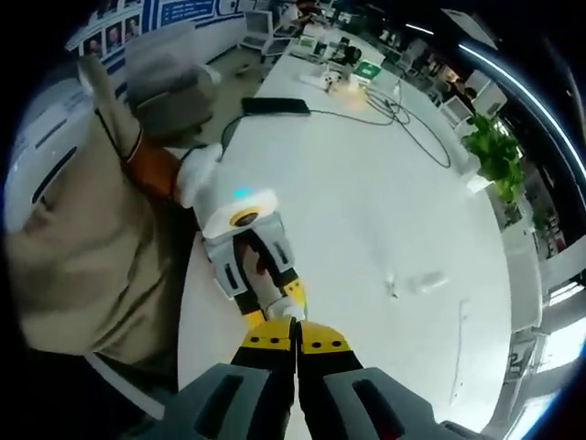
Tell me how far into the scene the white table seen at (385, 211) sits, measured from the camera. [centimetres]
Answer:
36cm.
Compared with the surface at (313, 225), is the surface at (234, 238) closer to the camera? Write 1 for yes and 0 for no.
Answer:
1
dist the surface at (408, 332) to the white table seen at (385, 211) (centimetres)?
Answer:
24cm.
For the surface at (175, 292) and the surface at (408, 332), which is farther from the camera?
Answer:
The surface at (408, 332).
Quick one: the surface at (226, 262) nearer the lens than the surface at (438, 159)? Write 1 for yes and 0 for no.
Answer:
1
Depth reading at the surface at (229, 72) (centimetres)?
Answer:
172cm.
